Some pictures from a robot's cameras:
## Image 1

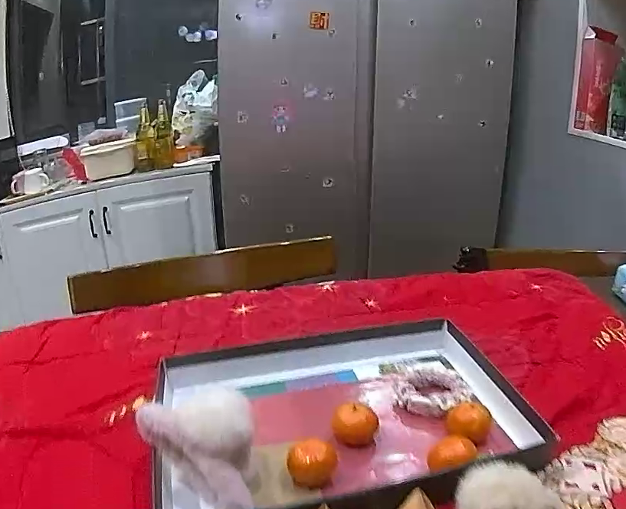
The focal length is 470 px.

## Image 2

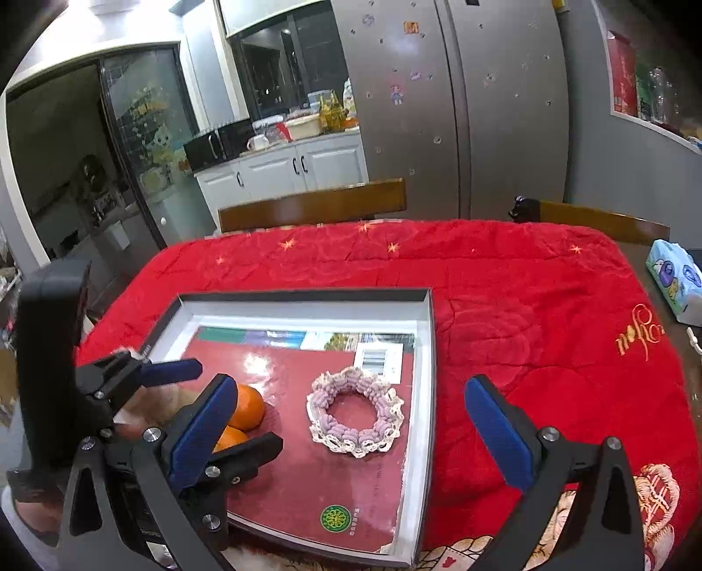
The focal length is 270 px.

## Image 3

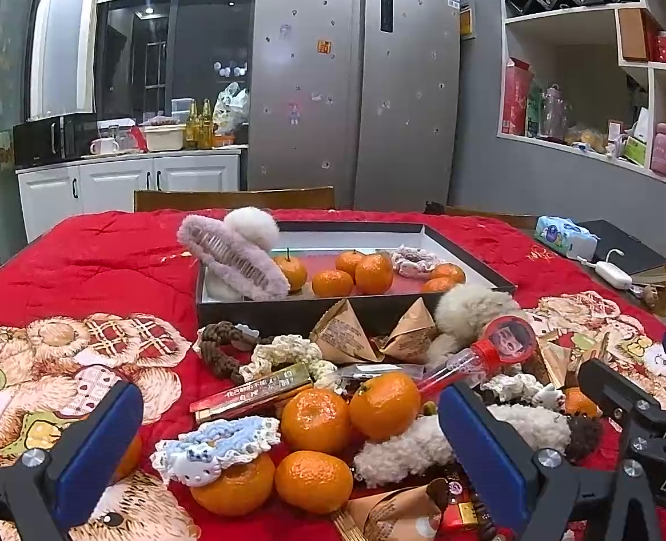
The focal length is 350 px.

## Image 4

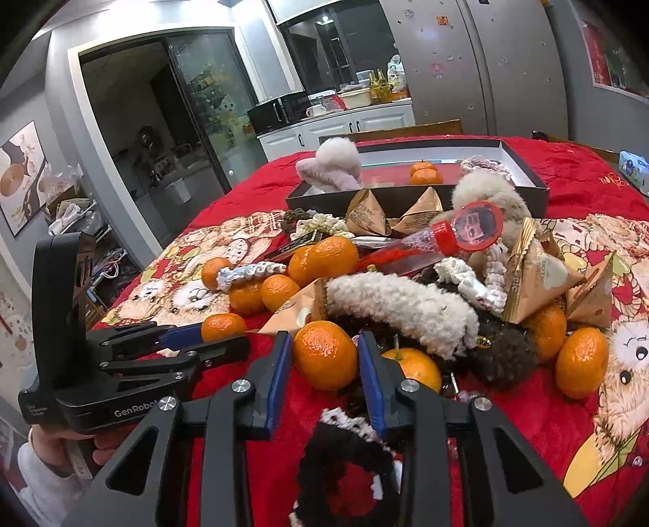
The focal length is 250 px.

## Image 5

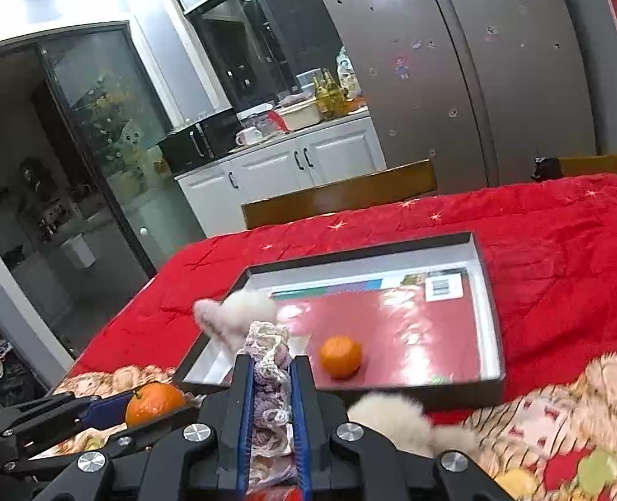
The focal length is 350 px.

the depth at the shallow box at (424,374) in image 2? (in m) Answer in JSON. {"result_m": 0.20}
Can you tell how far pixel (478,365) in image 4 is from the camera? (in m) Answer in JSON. {"result_m": 0.11}
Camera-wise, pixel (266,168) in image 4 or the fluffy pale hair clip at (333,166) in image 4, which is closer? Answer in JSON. {"result": "fluffy pale hair clip at (333,166) in image 4"}
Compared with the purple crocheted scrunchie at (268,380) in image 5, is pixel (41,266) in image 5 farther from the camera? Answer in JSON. {"result": true}
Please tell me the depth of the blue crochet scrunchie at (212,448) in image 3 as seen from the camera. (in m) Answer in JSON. {"result_m": 0.13}
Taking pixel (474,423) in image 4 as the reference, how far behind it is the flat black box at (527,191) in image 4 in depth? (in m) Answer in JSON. {"result_m": 0.12}
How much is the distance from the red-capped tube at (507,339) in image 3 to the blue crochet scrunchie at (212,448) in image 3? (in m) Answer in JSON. {"result_m": 0.19}
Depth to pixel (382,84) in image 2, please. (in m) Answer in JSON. {"result_m": 0.78}
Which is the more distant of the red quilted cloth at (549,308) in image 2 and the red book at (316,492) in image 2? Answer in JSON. {"result": "red quilted cloth"}
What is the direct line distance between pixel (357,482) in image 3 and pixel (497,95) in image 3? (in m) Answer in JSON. {"result_m": 1.48}
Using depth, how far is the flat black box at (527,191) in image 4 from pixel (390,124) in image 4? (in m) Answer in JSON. {"result_m": 1.63}
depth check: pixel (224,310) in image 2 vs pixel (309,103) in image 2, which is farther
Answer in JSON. {"result": "pixel (309,103) in image 2"}
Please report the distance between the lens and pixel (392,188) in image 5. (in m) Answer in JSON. {"result_m": 0.76}
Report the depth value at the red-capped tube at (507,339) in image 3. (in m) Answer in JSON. {"result_m": 0.22}
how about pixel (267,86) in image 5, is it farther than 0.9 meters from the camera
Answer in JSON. {"result": true}
